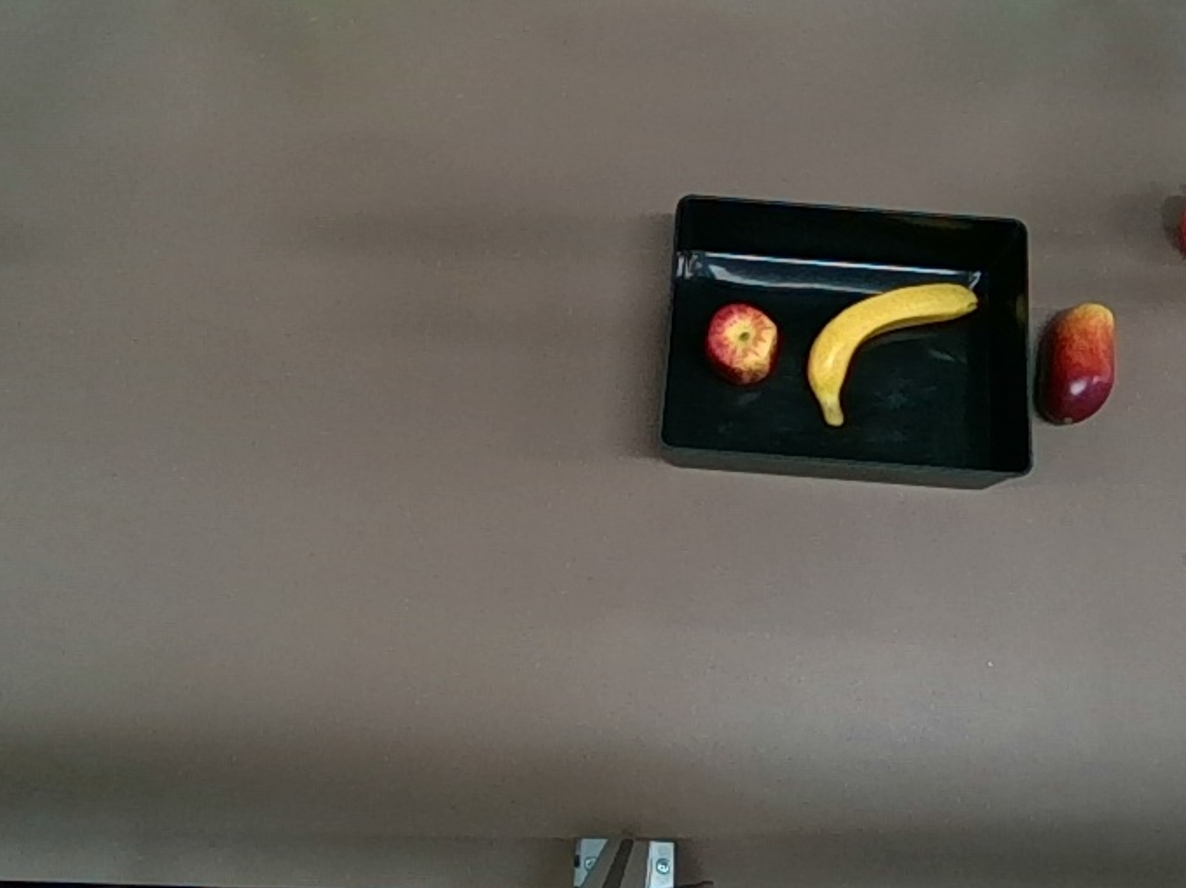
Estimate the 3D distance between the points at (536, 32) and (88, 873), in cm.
90.2
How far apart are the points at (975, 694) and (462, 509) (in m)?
0.49
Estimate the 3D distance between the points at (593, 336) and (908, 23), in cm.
49.0
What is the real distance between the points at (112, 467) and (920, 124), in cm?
87.1
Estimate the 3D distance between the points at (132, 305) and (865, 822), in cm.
84.4
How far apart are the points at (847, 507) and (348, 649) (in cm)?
47.2
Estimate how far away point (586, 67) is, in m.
1.22
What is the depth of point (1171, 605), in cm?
103.6
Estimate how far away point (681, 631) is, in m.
1.03
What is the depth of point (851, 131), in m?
1.19
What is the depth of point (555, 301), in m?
1.13
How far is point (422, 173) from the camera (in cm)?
117.8
